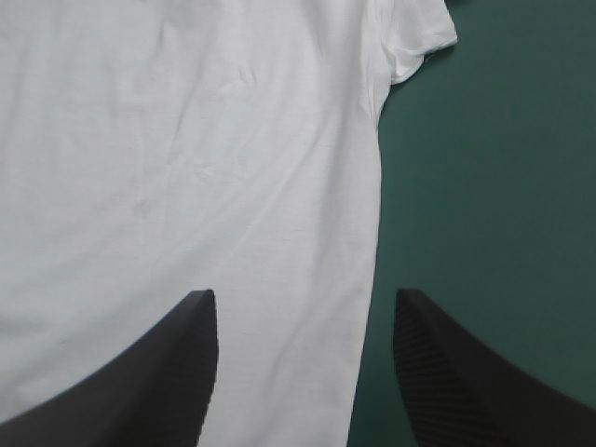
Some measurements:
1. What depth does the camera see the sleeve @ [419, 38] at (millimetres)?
324 millimetres.
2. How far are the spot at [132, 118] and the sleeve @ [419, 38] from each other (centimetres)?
20.6 centimetres.
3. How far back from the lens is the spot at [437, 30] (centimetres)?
32.3 centimetres.
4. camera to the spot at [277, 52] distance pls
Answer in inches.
13.0 inches.
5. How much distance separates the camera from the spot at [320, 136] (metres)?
0.300 metres.
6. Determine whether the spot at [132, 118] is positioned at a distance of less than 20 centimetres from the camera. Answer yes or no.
No.
